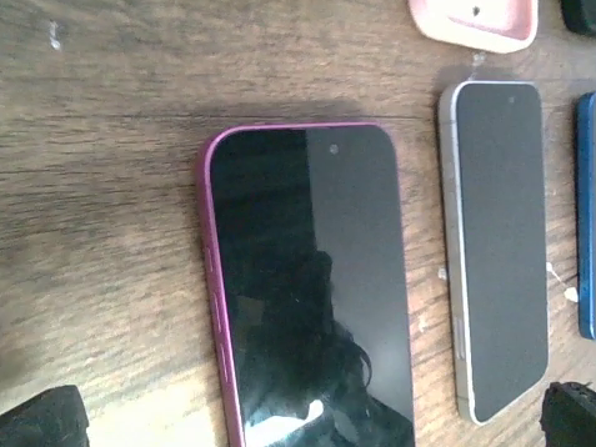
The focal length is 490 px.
Query: i need the depth for pixel column 155, row 64
Tell me briefly.
Result: The depth of pixel column 155, row 64 is 12.5 centimetres.
Query: Compute the depth of pixel column 532, row 196 in camera coordinates. Tell me briefly.
Result: Looking through the camera, pixel column 532, row 196 is about 22.8 centimetres away.
Query: From the viewpoint of this shot, is pixel column 581, row 351 under 60 centimetres away? (Y/N)
Result: Y.
